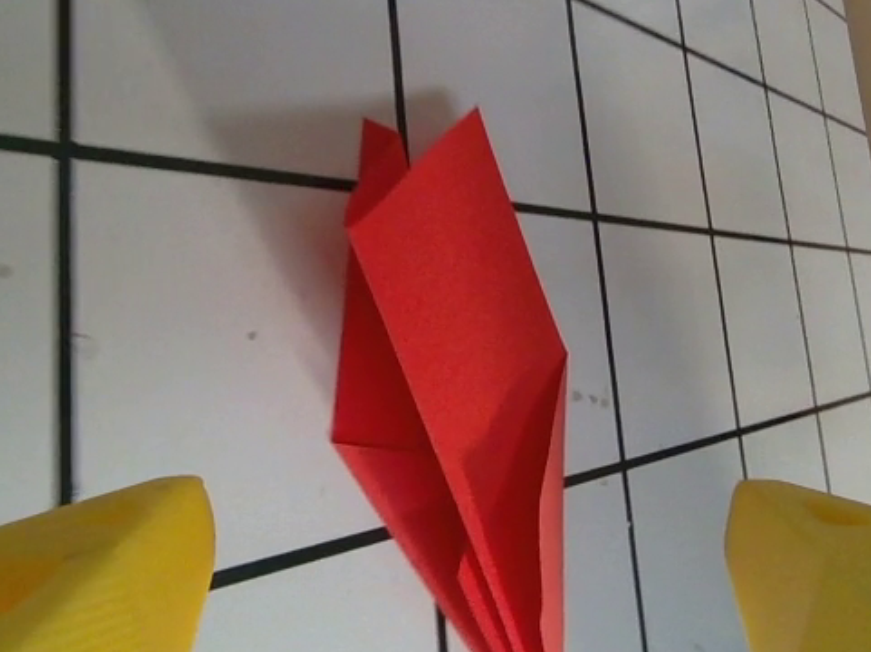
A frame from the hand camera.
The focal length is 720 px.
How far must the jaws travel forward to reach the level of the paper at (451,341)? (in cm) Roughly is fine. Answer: ~10 cm
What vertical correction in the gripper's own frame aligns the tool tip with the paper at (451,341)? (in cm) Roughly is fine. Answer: down: 4 cm
